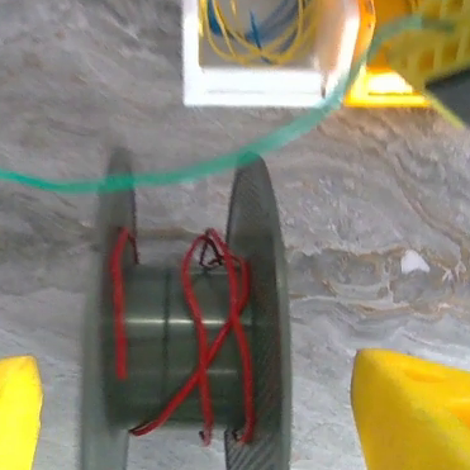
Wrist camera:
How much left-right adjustment before the fingers are lined up with the black spool at (179, 331)? Measure in cm.

left by 0.5cm

Could you estimate how far the black spool at (179, 331) is from the camera? Measure in cm.

roughly 20.1cm

